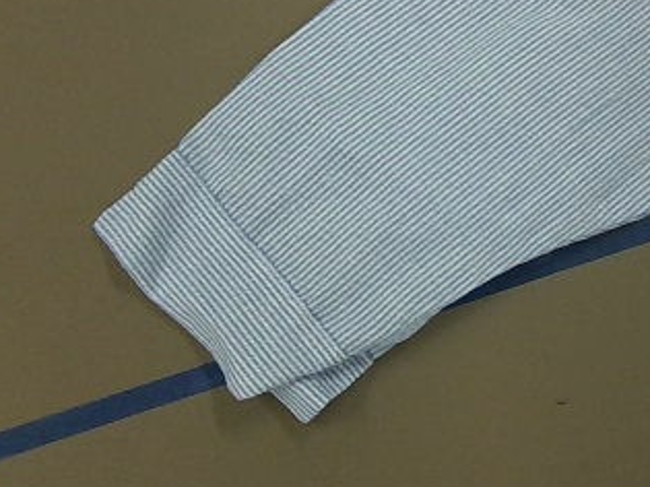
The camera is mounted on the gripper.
- What does the cuff at pixel (168, 230) measure across in millimeters? Roughly is fine. Just the number.
= 41
- Can you tell how far the cuff at pixel (168, 230) is from the camera in millimeters? Roughly is fine. Just the number.
= 375
- Give me a length estimate for the cuff at pixel (168, 230). Report lengths in millimeters. Roughly is fine. Just the number.
= 98
